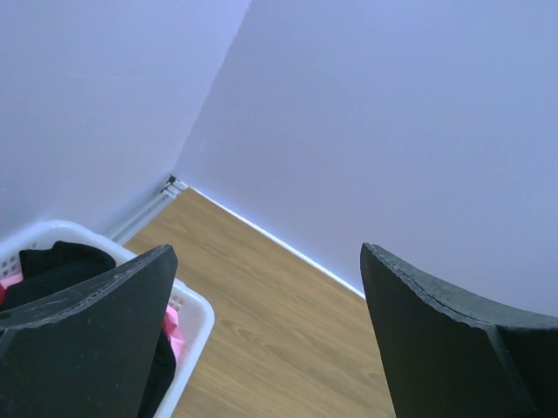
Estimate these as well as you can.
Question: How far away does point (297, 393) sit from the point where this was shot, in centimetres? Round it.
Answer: Somewhere near 58 centimetres.

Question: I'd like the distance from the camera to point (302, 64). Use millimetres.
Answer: 681 millimetres.

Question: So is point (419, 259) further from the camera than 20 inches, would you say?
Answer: yes

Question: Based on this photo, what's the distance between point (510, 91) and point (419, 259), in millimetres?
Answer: Around 407 millimetres, point to point.

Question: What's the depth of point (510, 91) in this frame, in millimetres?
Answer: Somewhere near 627 millimetres.

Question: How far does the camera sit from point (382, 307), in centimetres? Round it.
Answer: About 12 centimetres.

